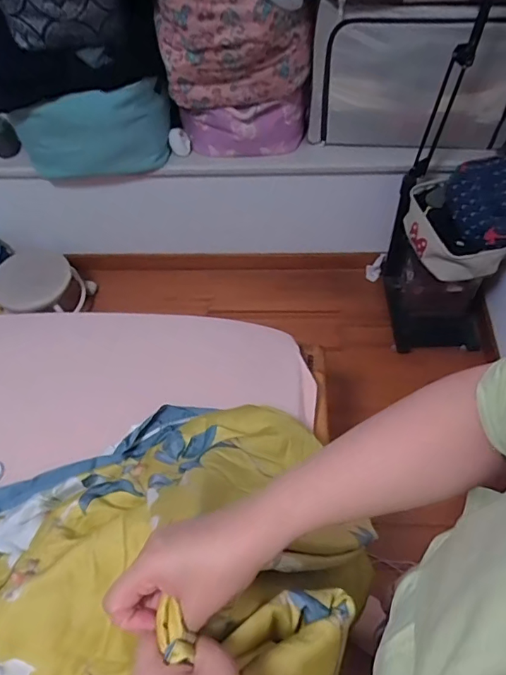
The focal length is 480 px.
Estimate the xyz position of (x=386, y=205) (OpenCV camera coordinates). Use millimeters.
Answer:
(449, -437, 1654)

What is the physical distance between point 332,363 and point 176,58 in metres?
0.958

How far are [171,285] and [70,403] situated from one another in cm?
72.5

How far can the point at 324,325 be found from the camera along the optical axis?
5.789 feet

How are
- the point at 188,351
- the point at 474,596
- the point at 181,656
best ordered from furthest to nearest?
the point at 188,351 → the point at 181,656 → the point at 474,596

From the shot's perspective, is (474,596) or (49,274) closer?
(474,596)

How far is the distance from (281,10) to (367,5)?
0.736 feet

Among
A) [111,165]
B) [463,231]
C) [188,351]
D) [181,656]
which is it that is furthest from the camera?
[111,165]

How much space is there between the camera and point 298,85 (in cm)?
135.0

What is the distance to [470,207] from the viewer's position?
50.80 inches

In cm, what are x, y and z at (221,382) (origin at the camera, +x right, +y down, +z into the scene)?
(-7.6, 11.3, 117.7)

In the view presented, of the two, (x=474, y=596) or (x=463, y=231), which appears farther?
(x=463, y=231)

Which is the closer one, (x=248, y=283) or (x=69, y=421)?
(x=69, y=421)

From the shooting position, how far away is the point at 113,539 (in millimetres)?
767

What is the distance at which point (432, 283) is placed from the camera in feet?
4.862

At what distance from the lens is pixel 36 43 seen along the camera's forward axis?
48.81 inches

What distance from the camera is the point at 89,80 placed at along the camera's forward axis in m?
1.269

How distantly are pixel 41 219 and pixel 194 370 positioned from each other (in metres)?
0.956

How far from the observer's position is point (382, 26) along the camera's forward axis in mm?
1254

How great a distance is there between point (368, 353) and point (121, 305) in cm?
95.8

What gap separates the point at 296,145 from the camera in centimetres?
153.9

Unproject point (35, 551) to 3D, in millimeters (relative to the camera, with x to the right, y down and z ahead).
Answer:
(-376, 373, 817)

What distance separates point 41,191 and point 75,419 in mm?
817
